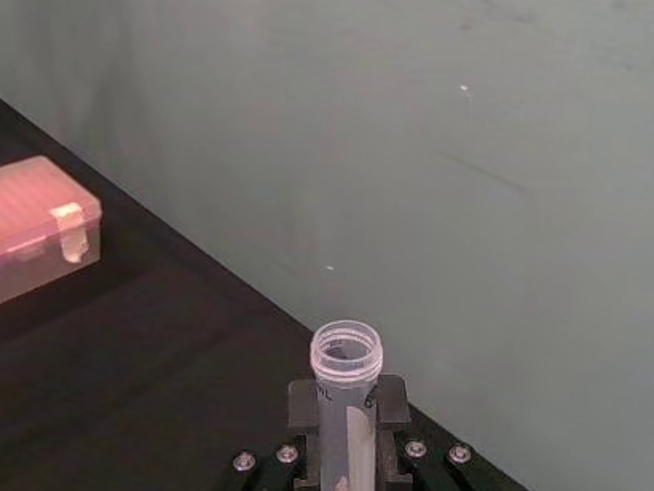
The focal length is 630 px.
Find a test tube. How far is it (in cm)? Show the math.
Pixel: (340, 337)
Edge pixels: (319, 423), (375, 423)
Apparent size = 375 - 319 = 56 px
Real size ~ 1.3 cm
Depth = focal length * real size / apparent size = 630 * 1.3 / 56 = 14.6 cm
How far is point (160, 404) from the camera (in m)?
0.387
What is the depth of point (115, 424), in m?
0.371
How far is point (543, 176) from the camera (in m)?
0.665
